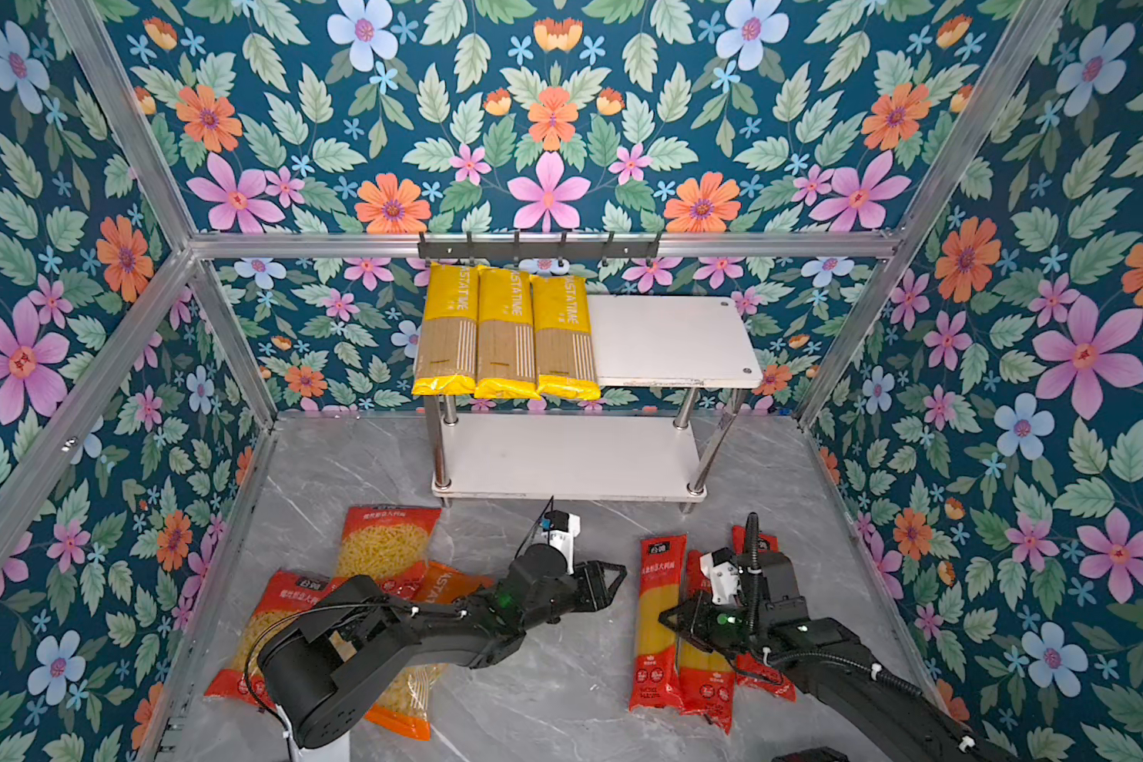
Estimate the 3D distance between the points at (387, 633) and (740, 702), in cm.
62.0
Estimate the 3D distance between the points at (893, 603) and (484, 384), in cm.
83.8
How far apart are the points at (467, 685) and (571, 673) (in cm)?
16.3
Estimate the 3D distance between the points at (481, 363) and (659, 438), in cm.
49.1
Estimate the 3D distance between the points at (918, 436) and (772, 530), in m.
0.276
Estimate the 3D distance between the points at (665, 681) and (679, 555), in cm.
21.3
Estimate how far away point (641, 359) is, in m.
0.821
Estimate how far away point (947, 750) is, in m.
0.458
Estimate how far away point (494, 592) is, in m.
0.734
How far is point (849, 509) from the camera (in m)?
1.131
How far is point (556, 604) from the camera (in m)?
0.755
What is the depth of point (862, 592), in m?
0.968
